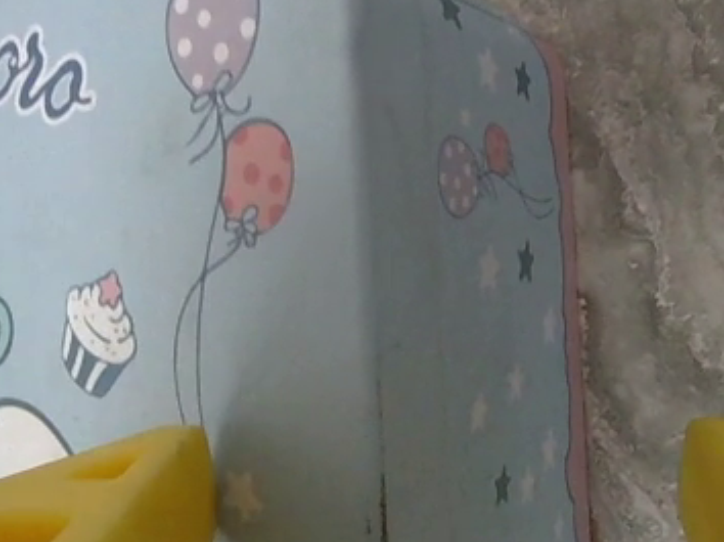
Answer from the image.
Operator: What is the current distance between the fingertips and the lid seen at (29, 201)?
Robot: ~0.067 meters.
